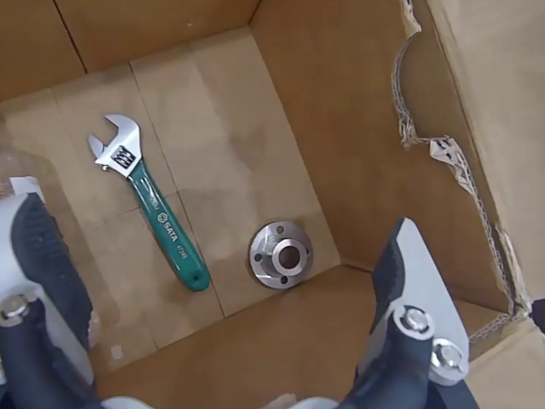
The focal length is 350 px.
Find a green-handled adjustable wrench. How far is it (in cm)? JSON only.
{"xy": [122, 155], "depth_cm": 26.2}
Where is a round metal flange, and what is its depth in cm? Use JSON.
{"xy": [281, 247], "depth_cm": 27.0}
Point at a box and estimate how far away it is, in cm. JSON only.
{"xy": [341, 36], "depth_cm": 19.6}
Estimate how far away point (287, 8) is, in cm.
23.1
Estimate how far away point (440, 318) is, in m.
0.085
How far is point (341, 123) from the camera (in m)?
0.229
